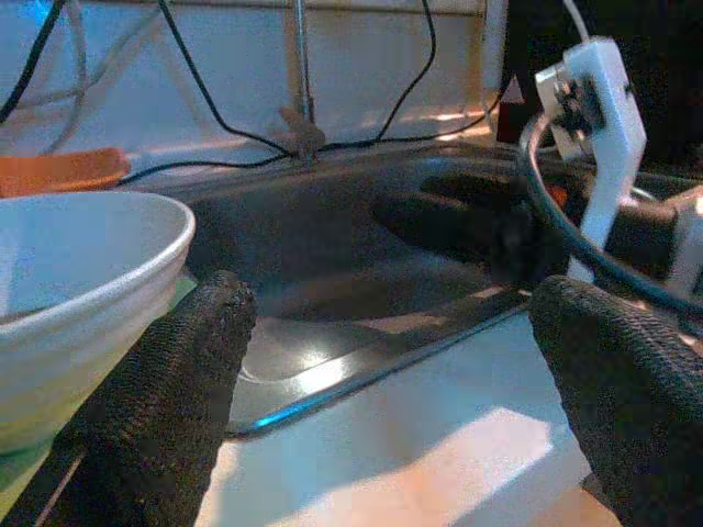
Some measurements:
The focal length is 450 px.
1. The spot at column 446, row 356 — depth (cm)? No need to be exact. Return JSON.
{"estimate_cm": 21}
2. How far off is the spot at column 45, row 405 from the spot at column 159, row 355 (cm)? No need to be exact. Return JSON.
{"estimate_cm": 9}
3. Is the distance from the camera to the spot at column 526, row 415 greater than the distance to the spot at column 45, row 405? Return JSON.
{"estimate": true}
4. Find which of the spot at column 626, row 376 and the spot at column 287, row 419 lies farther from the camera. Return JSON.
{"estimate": "spot at column 287, row 419"}
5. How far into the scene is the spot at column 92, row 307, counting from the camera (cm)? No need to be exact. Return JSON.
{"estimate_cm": 12}
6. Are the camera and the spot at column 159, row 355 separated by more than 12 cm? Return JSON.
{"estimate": false}
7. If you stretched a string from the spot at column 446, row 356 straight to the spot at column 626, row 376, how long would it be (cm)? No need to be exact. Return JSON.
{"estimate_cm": 14}
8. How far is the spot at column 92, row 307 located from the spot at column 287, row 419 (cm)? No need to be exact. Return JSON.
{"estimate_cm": 9}
